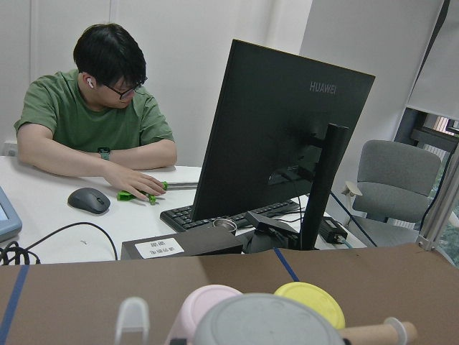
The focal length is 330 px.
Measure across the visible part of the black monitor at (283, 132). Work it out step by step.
Actual size ≈ 30.8 cm
Edge pixels: (265, 204), (303, 58)
Size in pixels = √((303 − 265)² + (204 − 58)²) = 151 px
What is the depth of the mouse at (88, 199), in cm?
79.2
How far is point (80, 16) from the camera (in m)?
1.976
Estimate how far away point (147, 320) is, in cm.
22.3
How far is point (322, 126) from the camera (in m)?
0.738
